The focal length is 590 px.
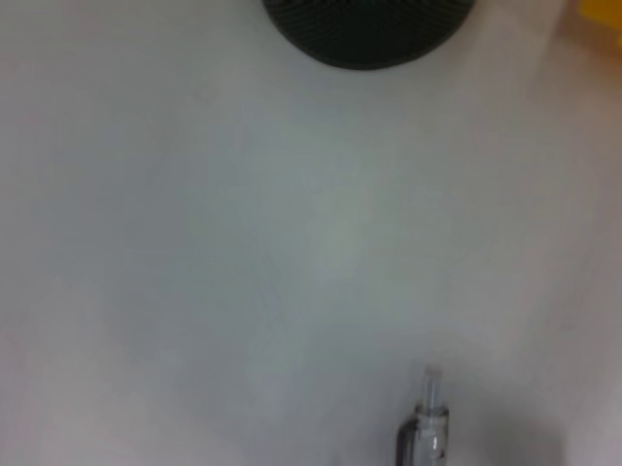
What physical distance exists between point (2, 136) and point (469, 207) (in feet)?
0.54

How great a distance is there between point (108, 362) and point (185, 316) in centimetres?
3.0

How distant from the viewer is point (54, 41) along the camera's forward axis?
209mm

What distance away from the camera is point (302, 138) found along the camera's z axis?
200 millimetres

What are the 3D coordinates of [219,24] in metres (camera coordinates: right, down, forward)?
(-0.034, -0.073, 0.205)

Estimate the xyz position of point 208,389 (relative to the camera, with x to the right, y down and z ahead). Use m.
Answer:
(-0.036, 0.052, 0.198)

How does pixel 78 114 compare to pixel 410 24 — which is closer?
pixel 410 24

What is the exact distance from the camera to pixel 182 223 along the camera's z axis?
20.2 centimetres

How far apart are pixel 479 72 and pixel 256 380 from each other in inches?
4.99

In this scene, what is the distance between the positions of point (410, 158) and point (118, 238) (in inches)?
4.07

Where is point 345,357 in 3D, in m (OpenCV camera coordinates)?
(0.009, 0.041, 0.195)

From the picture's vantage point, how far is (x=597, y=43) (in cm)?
19.5

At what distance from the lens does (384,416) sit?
7.59 inches

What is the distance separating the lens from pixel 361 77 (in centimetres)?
20.0

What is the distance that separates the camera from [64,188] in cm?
20.6

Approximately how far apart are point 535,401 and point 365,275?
67 millimetres

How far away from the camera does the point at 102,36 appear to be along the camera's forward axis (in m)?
0.21

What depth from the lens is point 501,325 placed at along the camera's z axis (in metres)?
0.19

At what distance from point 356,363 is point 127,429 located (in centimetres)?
8.0
